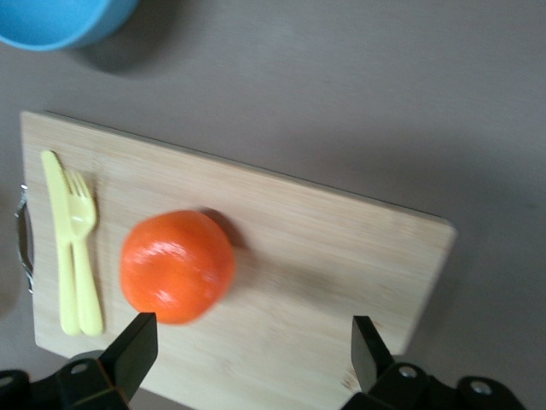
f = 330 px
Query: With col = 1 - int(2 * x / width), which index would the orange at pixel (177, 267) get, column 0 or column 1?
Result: Column 1.
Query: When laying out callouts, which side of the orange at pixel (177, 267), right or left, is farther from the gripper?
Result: Left.
